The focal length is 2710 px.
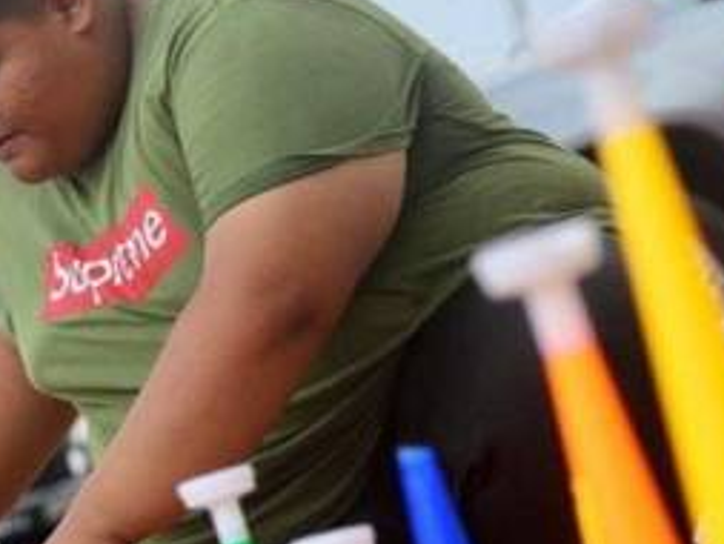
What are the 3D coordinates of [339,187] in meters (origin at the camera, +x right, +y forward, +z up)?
(-0.03, 3.10, 0.10)

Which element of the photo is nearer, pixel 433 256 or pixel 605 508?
pixel 605 508

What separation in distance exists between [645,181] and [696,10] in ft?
21.9

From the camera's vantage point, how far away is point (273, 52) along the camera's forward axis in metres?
3.20

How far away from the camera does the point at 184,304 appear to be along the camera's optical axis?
3466 millimetres

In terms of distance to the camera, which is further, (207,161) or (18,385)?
(18,385)

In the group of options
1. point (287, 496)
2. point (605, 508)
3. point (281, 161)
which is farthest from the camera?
point (287, 496)

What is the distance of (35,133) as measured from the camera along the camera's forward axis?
135 inches

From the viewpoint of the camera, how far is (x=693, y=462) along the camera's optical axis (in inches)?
66.8

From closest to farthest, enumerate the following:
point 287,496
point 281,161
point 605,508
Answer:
1. point 605,508
2. point 281,161
3. point 287,496

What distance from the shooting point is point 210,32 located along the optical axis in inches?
130

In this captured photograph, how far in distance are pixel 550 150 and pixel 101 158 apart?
624 mm

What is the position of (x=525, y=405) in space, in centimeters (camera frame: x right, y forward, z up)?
(21, 353, -17)

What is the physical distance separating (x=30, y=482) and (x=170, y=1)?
1072 mm

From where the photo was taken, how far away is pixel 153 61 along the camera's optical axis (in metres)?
3.39

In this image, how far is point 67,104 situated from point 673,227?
1797mm

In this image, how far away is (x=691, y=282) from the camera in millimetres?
1724

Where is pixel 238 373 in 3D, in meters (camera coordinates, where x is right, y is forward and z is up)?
(-0.14, 3.02, -0.11)

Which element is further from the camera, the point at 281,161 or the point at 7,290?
the point at 7,290

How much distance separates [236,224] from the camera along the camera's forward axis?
10.00 feet

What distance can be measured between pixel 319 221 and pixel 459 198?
508 millimetres

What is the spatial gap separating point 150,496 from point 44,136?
60 centimetres

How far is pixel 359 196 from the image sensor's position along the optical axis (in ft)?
10.2
